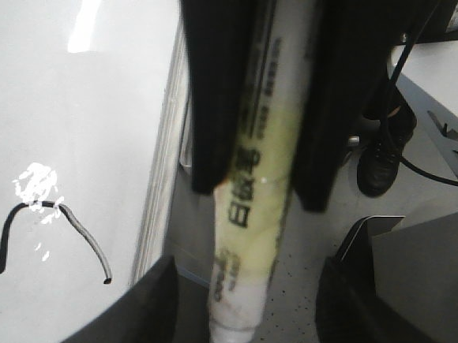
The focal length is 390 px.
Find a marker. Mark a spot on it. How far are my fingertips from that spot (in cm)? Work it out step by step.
Where the fingertips would meet: at (247, 284), depth ~ 11.6 cm
Marker: at (252, 196), depth ~ 8.4 cm
Forward = object depth - fingertip depth = 8.4 - 11.6 = -3.2 cm
Right of the fingertips ~ 0.1 cm
Down from the fingertips ~ -2.8 cm
Straight-line distance = sqrt(forward**2 + right**2 + down**2) = sqrt((-3.2)**2 + 0.1**2 + (-2.8)**2) = 4.3 cm
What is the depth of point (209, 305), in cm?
10.3
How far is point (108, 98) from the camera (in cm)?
27.6
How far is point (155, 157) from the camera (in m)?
0.289
